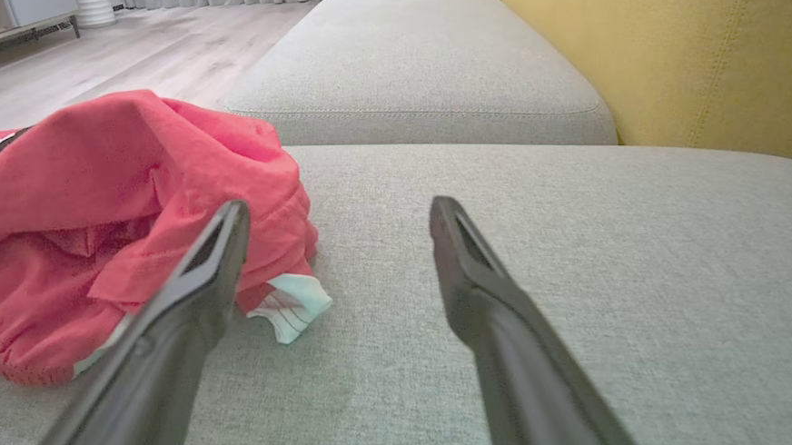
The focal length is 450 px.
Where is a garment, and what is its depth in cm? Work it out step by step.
Position in the image: (32, 223)
Edges: (33, 126), (77, 370)
Span in pixels = √((77 - 33)² + (370 - 126)²) = 248 px
Real span ≈ 10.2 cm
Depth = focal length · real span / span in pixels = 450 · 10.2 / 248 = 18.5 cm
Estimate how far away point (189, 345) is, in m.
0.074
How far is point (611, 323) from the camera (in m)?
0.209
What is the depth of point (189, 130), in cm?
17.3
